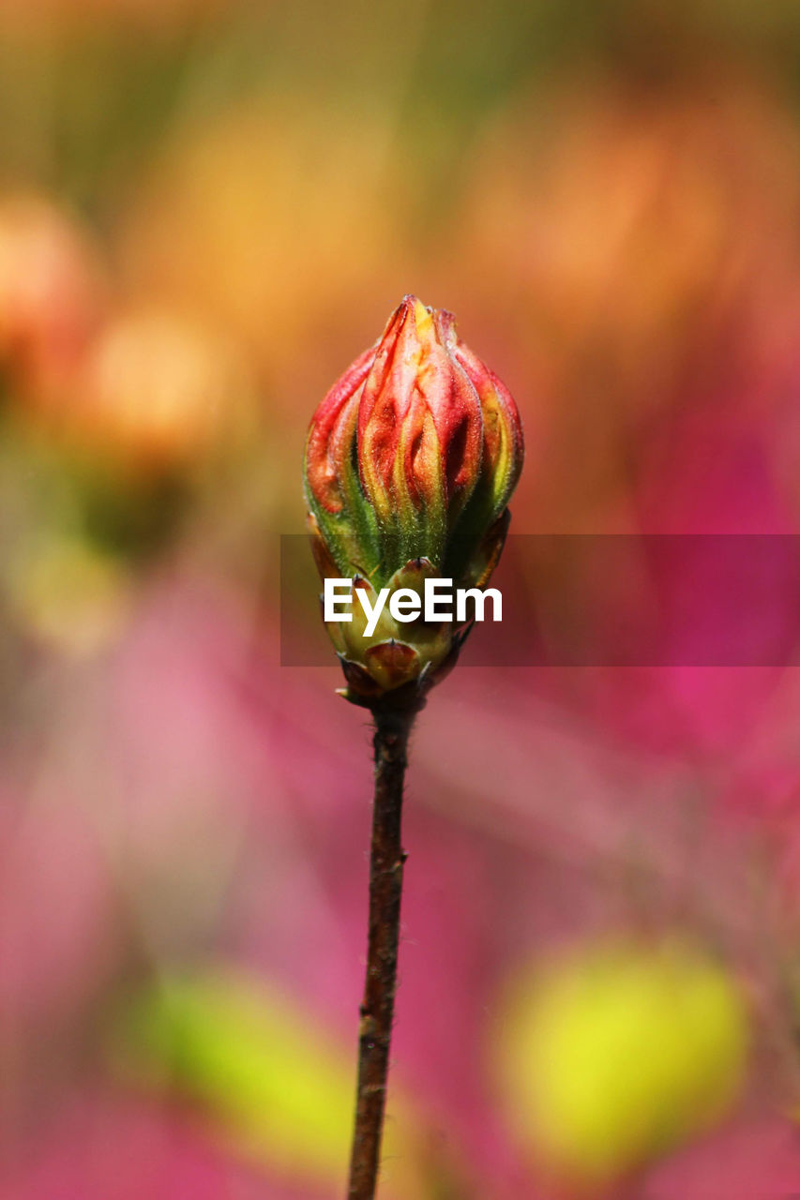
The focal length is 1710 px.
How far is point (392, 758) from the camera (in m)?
0.10
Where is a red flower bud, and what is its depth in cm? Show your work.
Position in the image: (414, 472)
Edges: (388, 689), (424, 307)
Size in the image = √((424 - 388)² + (689 - 307)²) = 384 px
Physical size ≈ 2.4 cm
Distance from the camera = focal length × physical size / size in the image = 1710 × 2.4 / 384 = 10.7 cm
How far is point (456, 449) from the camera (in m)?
0.11
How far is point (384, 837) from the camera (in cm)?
10.5
